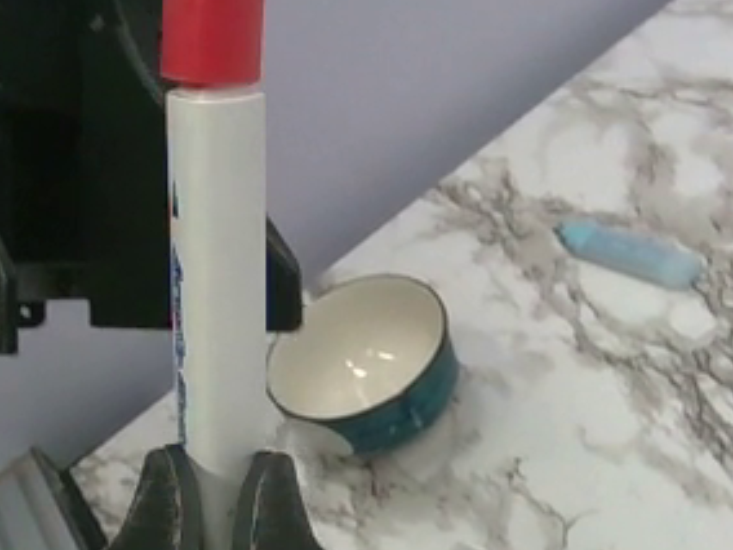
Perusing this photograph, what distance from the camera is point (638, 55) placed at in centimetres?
80.6

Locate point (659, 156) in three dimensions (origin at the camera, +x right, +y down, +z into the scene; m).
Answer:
(0.196, -0.079, 0.713)

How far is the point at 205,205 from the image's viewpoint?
0.424ft

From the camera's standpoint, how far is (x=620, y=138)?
74.3 centimetres

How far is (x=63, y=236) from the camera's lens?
233 mm

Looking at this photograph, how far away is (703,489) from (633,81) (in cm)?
36.7

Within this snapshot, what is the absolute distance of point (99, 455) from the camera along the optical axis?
70.9 centimetres

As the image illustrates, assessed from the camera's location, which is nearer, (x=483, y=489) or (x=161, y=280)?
(x=161, y=280)

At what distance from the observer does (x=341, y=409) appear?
1.958ft

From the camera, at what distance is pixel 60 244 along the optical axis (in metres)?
0.234

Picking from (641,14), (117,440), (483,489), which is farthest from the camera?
(641,14)

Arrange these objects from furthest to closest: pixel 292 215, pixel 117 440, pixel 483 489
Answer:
1. pixel 292 215
2. pixel 117 440
3. pixel 483 489

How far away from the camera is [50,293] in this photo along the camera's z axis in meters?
0.232

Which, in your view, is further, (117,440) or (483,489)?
(117,440)

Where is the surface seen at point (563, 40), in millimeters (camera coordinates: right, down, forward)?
(156, -186, 841)

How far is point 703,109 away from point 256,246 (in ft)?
2.151

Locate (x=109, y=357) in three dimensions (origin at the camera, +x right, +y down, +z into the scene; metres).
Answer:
(-0.192, 0.062, 0.742)

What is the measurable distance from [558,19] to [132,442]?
0.466 meters

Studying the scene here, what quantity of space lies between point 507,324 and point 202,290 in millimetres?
532

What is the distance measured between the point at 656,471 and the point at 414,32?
38.1 centimetres

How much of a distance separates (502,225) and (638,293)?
12.5cm

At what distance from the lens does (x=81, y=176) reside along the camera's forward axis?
0.229 metres

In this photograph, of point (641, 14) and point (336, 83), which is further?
point (641, 14)
